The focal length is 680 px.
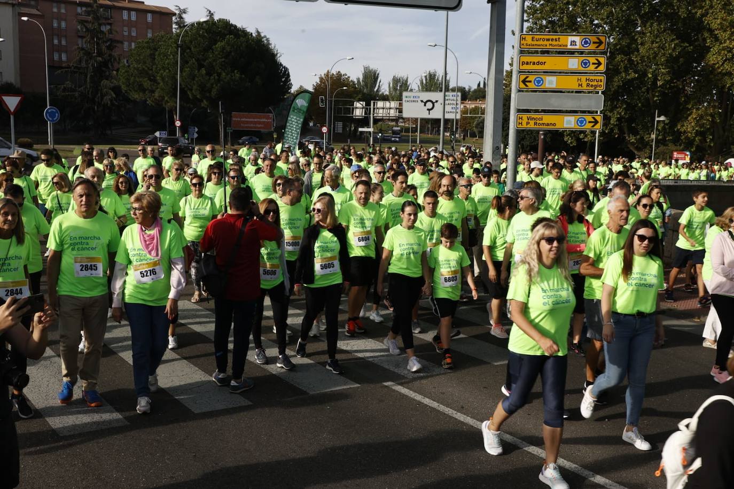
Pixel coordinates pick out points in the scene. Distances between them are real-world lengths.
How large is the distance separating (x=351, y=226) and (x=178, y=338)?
97.9 inches

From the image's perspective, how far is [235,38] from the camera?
67.4 m

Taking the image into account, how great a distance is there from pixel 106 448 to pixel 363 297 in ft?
13.5

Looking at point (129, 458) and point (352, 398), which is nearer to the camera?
point (129, 458)

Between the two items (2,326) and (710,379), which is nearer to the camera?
(2,326)

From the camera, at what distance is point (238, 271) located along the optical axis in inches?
241

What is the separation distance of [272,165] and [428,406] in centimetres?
665

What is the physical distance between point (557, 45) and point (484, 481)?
8.56 meters

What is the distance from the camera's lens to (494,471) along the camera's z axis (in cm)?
482

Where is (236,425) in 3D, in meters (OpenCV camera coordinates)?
(-1.06, 1.48, 5.55)

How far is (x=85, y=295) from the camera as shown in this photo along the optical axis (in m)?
5.78

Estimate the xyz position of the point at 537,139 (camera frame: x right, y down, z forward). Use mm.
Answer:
(12718, -7826, 50906)

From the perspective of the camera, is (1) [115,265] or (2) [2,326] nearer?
(2) [2,326]

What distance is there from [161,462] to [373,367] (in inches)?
109

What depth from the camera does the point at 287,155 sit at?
15.7 meters

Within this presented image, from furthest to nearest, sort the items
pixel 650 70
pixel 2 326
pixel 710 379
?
pixel 650 70, pixel 710 379, pixel 2 326

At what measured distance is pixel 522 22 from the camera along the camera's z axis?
11.2m

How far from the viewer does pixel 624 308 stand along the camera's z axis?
5.29 m

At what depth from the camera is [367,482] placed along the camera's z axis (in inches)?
182

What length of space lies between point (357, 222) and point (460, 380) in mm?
2593

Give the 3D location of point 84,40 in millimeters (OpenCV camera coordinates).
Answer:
(-30786, -22210, 74125)

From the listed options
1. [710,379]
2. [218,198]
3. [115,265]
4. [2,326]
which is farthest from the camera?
[218,198]

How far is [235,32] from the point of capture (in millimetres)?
68188
